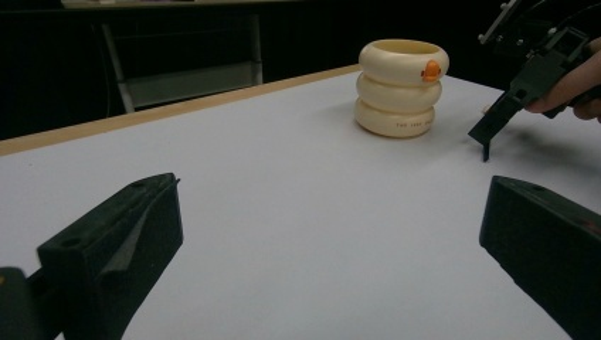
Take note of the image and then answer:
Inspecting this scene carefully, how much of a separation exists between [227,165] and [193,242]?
110mm

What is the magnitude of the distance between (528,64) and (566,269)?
1.031 feet

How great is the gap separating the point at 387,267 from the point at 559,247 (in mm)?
155

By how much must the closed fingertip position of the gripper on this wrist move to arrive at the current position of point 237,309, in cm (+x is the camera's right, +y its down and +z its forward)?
(-4.8, 7.8, 7.3)

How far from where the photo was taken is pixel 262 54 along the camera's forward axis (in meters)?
1.781

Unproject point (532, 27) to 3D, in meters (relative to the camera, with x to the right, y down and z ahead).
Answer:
(0.232, -0.142, 0.304)

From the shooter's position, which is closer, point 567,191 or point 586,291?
point 586,291

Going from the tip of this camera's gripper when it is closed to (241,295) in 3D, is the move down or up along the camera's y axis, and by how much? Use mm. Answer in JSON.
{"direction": "down", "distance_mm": 73}

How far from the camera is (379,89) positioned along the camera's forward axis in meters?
0.350

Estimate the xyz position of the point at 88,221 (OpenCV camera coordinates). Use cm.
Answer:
(-4.3, 1.1, 6.1)

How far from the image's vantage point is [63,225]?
0.790 feet

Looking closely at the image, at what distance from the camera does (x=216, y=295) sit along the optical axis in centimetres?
19.4

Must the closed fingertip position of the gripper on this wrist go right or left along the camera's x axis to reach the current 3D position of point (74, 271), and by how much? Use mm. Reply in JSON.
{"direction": "left", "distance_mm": 50}

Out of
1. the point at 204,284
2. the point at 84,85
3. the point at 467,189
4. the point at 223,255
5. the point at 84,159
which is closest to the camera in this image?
the point at 204,284

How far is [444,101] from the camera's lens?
1.599ft

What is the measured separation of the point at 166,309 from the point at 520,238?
18.6 cm

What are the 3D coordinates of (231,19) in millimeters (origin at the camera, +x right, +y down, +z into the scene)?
(-362, -808, 1637)

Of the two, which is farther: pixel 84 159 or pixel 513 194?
pixel 84 159

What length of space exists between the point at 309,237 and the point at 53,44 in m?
1.628

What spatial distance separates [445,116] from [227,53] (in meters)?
1.527

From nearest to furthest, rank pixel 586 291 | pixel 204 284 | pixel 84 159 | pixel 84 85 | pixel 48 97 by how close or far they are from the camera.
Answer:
pixel 586 291 → pixel 204 284 → pixel 84 159 → pixel 48 97 → pixel 84 85

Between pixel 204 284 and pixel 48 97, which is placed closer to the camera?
pixel 204 284

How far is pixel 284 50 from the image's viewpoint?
6.002ft

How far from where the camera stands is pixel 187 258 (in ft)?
0.713

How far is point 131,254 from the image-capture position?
0.065 metres

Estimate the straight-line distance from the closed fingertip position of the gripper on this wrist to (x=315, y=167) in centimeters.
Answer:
20.8

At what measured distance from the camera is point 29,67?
1210 mm
